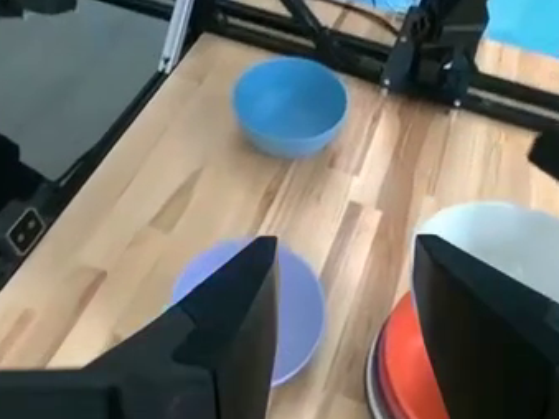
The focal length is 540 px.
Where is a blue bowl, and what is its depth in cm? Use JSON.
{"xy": [289, 93], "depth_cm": 74.2}
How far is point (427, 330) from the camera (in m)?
0.095
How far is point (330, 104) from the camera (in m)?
0.718
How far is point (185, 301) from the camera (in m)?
0.076
